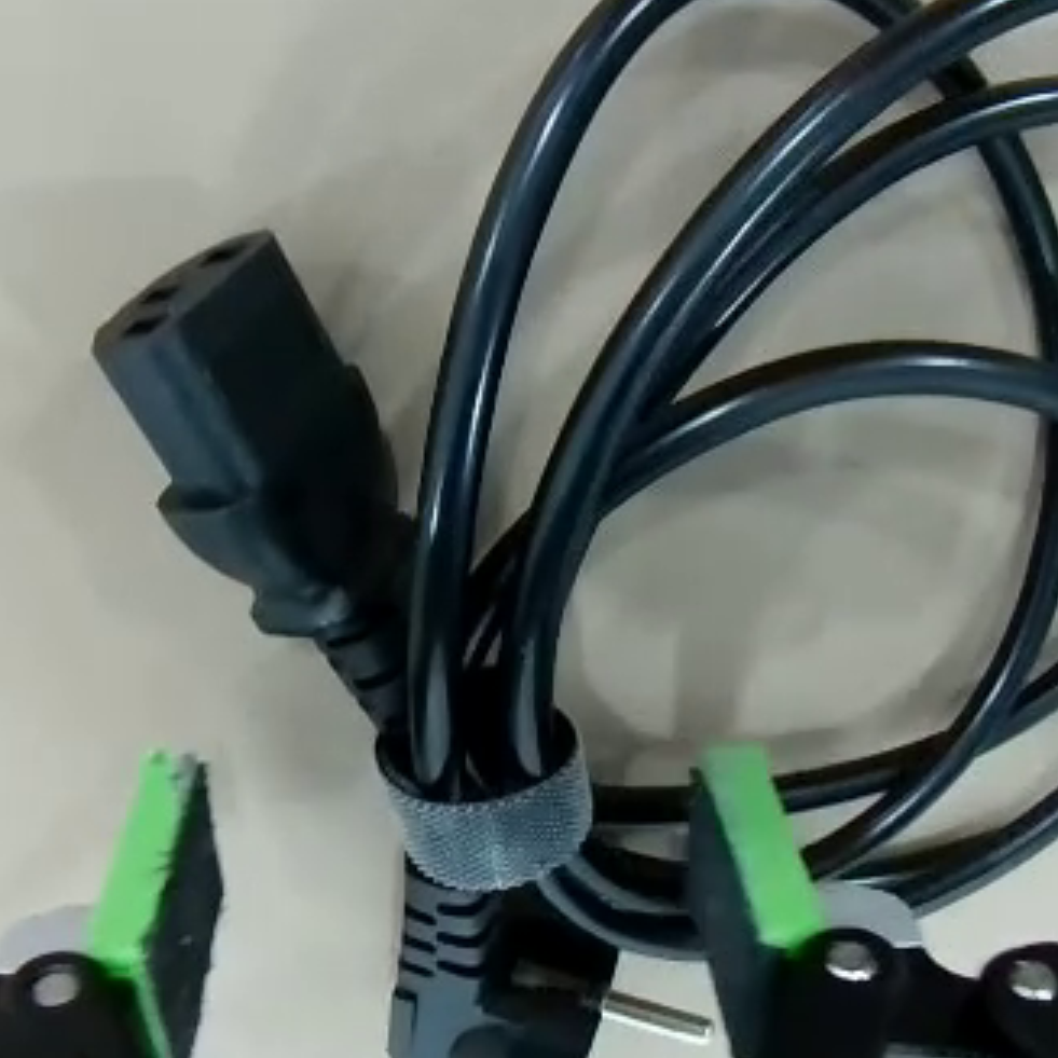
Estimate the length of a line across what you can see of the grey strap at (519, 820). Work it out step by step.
Actual span ≈ 2.2 cm
Edges: (402, 832), (589, 813)
Span in pixels = √((589 - 402)² + (832 - 813)²) = 188 px
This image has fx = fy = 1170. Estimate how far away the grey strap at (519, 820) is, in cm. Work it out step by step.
Depth = focal length × actual span / span in pixels = 1170 × 2.2 / 188 = 13.7 cm
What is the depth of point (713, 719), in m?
0.16
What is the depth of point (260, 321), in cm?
11.5
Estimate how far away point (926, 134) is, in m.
0.12
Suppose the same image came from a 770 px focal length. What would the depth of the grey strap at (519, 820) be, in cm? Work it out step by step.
Depth = focal length × actual span / span in pixels = 770 × 2.2 / 188 = 9.0 cm
